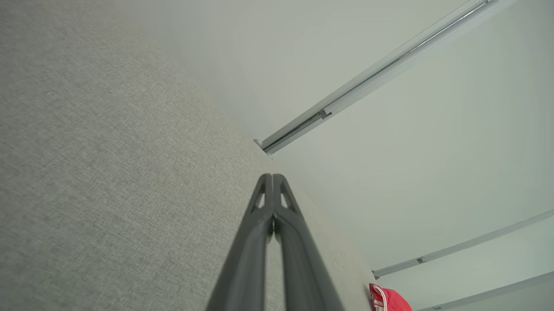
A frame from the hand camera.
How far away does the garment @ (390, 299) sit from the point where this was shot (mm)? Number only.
488
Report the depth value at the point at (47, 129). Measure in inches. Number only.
5.7
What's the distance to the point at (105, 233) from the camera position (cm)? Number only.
14.3
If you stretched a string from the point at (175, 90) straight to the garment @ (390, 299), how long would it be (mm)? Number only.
622
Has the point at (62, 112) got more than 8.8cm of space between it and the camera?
Yes.
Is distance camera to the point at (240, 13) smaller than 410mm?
No.
